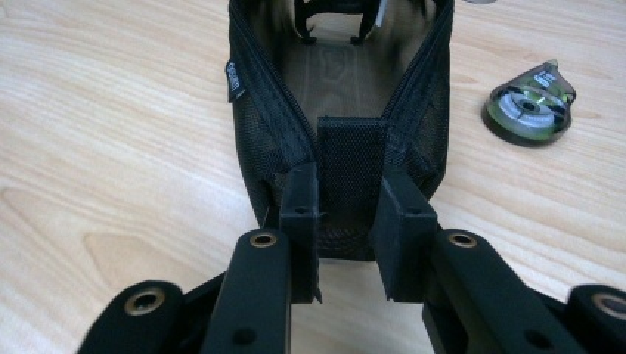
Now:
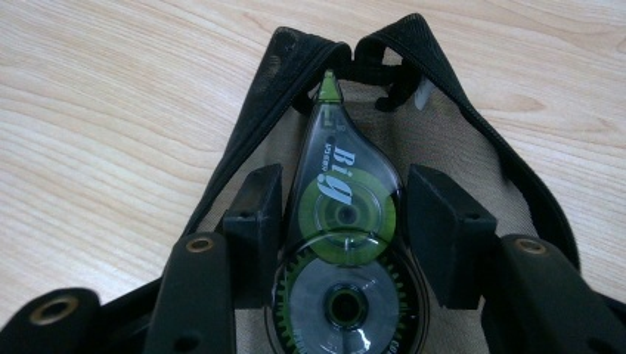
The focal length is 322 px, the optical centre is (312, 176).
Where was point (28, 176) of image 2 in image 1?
[65, 87]
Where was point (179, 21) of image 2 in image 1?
[210, 18]
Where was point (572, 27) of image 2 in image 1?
[493, 46]
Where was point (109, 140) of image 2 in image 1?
[141, 73]
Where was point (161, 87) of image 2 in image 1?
[190, 49]
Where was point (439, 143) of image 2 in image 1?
hidden
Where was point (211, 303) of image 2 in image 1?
on the gripper
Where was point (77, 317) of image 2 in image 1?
on the gripper
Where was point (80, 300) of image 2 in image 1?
on the gripper
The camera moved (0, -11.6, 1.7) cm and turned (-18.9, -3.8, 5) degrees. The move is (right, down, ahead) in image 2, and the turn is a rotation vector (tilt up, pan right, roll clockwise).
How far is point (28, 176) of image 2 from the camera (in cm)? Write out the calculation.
Match in image 1: (65, 87)
Lens distortion: small
Without the rotation = (65, 87) rotated by (18.9, 3.8, -5) degrees = (52, -10)
Parallax in y = -10 - 176 = -186 px
Pixels from centre = -10 - 176 = -186 px
Depth = (focal length * move down - pixels from centre * move ahead) / parallax = (322 * (-11.6) - (-186) * 1.7) / (-186) = (-3735.2 - (-316.2)) / (-186) = -3419 / (-186) = 18.4 cm
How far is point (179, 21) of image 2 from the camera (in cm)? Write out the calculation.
Match in image 1: (210, 18)
Lens distortion: small
Without the rotation = (210, 18) rotated by (18.9, 3.8, -5) degrees = (188, -127)
Parallax in y = -127 - 21 = -148 px
Pixels from centre = -127 - 176 = -303 px
Depth = (focal length * move down - pixels from centre * move ahead) / parallax = (322 * (-11.6) - (-303) * 1.7) / (-148) = (-3735.2 - (-515.1)) / (-148) = -3220.1 / (-148) = 21.8 cm
